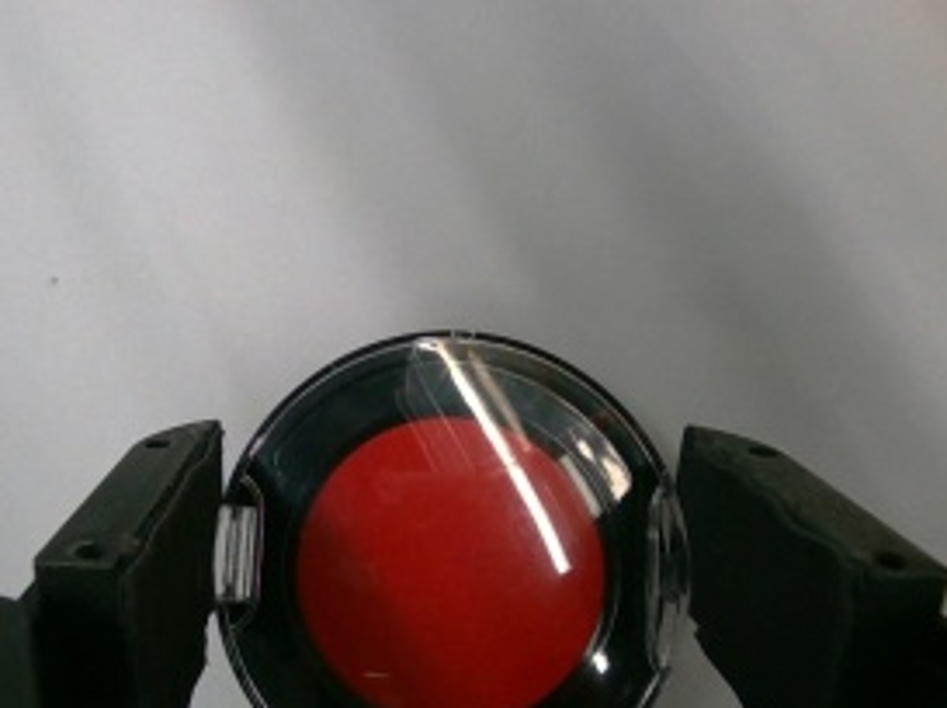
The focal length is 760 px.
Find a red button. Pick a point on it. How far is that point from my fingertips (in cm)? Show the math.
Where the fingertips would meet: at (433, 460), depth ≈ 11.2 cm
Red button: at (449, 546), depth ≈ 8.3 cm
Forward = object depth - fingertip depth = 8.3 - 11.2 = -2.9 cm
Right of the fingertips ≈ -0.1 cm
Down from the fingertips ≈ 0.8 cm
Total distance = √(forward² + right² + down²) = √((-2.9)² + (-0.1)² + 0.8²) = 3.0 cm
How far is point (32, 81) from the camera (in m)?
0.149
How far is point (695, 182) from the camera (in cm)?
13.7
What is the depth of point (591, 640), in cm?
8.1
